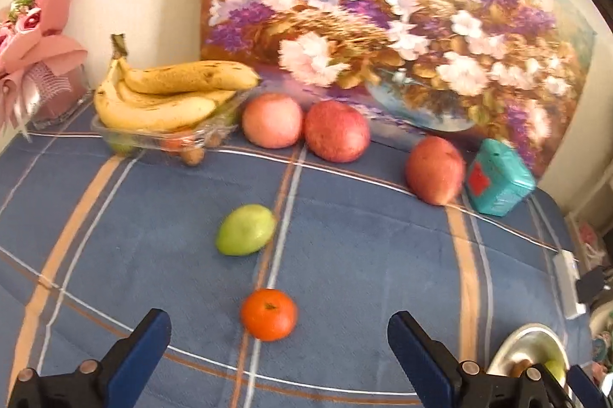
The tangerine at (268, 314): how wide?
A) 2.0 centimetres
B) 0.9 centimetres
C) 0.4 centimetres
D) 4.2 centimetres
D
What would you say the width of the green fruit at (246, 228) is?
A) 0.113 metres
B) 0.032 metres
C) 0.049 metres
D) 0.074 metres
C
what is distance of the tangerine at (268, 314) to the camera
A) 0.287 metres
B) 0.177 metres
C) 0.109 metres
B
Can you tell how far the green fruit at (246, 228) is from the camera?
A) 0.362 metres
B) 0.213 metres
B
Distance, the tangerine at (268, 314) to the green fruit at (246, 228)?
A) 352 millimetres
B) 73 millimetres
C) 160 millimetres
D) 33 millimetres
B
